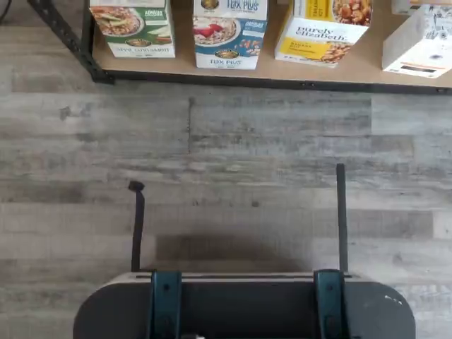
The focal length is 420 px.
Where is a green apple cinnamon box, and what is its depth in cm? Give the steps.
Location: (137, 28)
Endpoints: (99, 28), (173, 28)
Span in the image = 173 - 99 = 74 px
True span ≈ 12.9 cm
Distance = focal length * true span / span in the image = 420 * 12.9 / 74 = 73.2 cm
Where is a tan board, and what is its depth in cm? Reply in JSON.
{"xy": [361, 65], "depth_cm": 92.1}
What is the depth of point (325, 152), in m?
0.977
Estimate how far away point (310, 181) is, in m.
0.970
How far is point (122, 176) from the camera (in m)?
0.957
